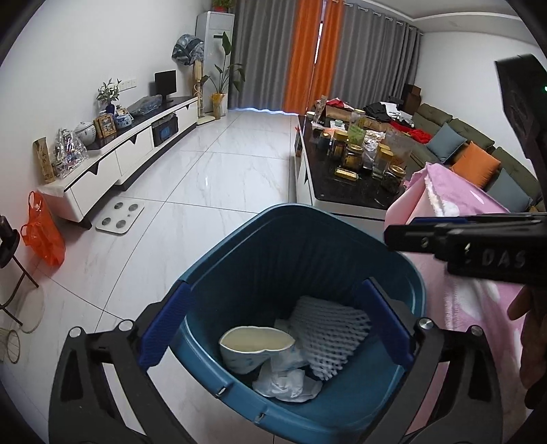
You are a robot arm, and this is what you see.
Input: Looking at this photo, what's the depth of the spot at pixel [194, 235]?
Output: 3.3 feet
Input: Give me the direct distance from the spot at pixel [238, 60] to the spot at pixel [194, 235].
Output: 10.3 feet
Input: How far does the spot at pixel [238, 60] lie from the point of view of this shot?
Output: 8.7 feet
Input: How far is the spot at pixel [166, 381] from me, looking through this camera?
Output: 1.5 feet
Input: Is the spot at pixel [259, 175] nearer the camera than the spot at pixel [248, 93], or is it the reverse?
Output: the spot at pixel [259, 175]
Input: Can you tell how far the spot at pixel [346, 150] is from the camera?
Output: 2.9 feet
